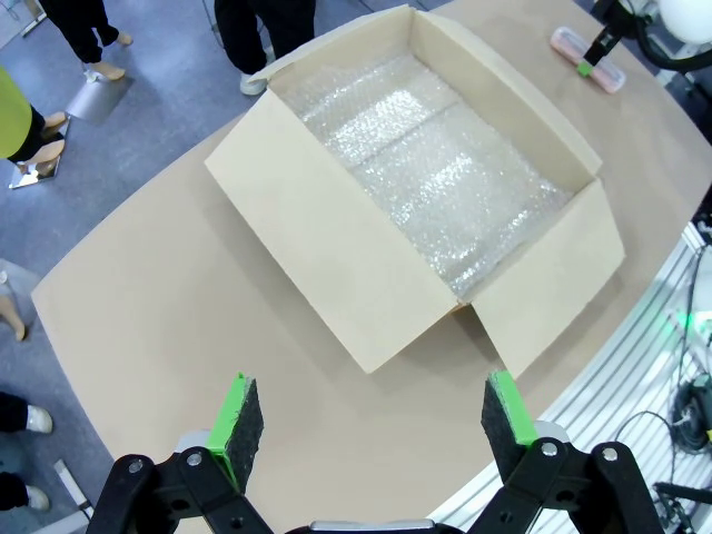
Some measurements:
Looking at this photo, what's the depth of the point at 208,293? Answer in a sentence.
The depth is 0.495 m.
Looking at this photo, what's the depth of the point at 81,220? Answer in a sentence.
The depth is 1.474 m.
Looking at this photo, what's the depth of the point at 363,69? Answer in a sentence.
The depth is 0.553 m.
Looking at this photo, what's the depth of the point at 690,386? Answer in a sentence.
The depth is 0.616 m.
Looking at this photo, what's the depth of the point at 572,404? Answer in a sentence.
The depth is 0.612 m.
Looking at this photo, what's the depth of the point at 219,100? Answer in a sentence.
The depth is 1.601 m.
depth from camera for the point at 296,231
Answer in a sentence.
I'd say 0.449 m.
